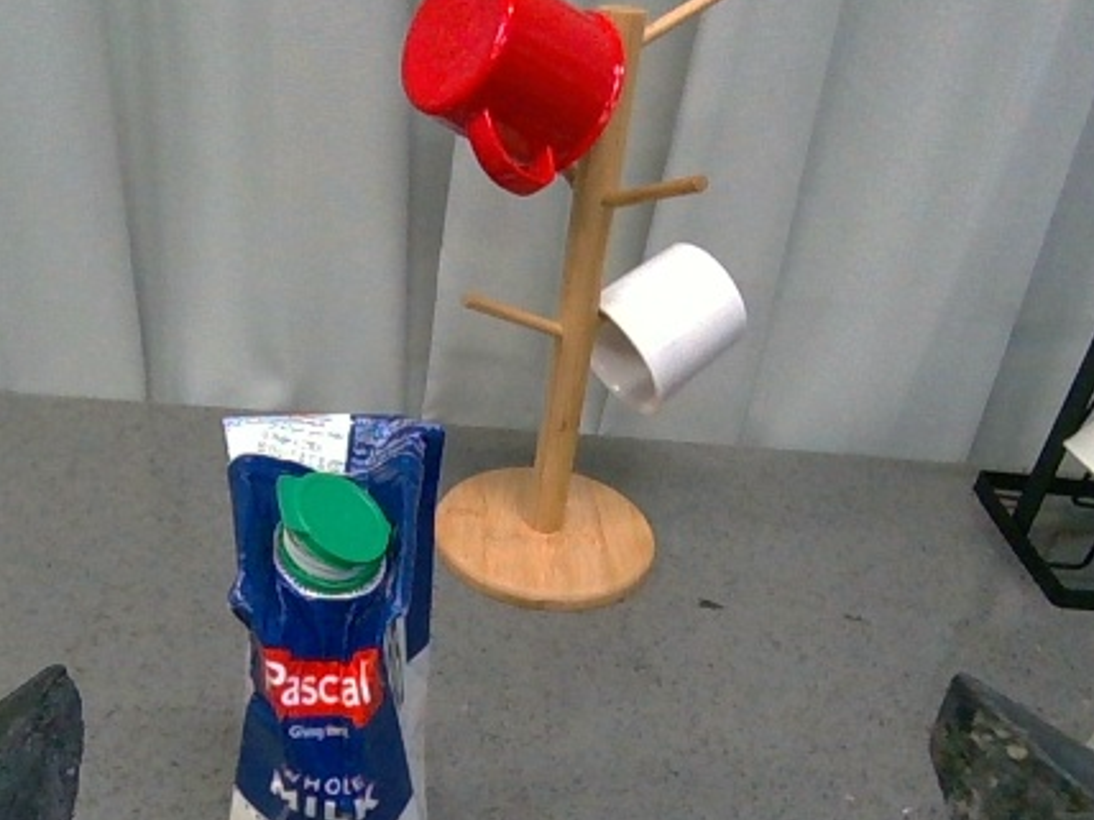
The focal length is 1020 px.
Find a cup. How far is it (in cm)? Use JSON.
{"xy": [504, 62], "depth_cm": 39.9}
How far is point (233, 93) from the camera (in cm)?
61.2
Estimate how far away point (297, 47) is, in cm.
59.0
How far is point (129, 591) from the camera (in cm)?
55.0
